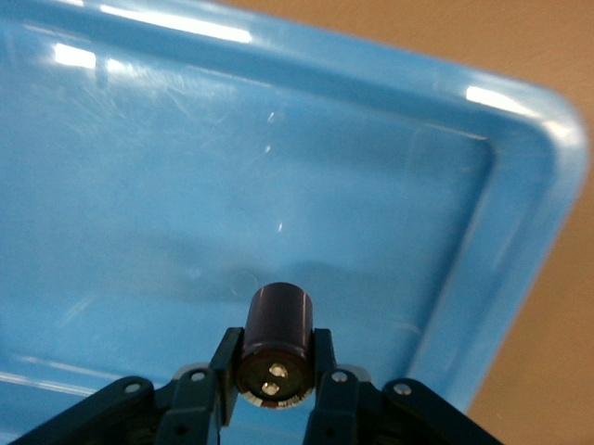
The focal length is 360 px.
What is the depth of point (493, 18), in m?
0.16
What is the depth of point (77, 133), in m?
0.18
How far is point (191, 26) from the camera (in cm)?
13.7
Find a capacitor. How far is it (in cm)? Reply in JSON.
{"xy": [275, 371], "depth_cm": 13.0}
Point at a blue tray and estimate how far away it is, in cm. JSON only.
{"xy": [200, 153], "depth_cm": 18.0}
